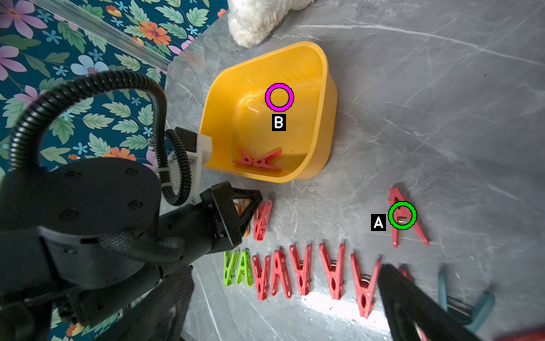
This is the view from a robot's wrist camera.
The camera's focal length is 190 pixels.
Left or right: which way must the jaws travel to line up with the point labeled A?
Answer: right
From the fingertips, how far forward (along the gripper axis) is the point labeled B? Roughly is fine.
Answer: approx. 27 cm
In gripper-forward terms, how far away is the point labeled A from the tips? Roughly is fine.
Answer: approx. 9 cm
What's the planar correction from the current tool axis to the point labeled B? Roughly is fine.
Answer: left: 0 cm and up: 4 cm
